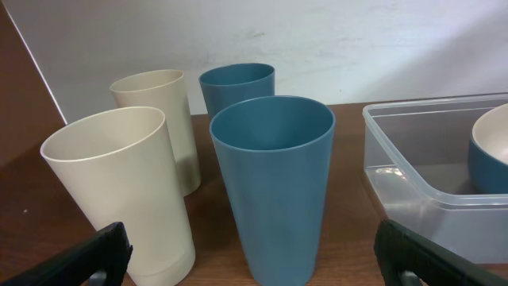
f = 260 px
The approach-axis offset between the TCP and the container near (417, 130) is 256 mm.
The side offset from the fingertips to the tall blue plastic cup near (272, 130) works out to 17 mm to the right.
The bowl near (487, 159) lies ahead of the gripper tips, along the gripper axis, by 168 mm.
Measured against the claw, the bowl lies right.
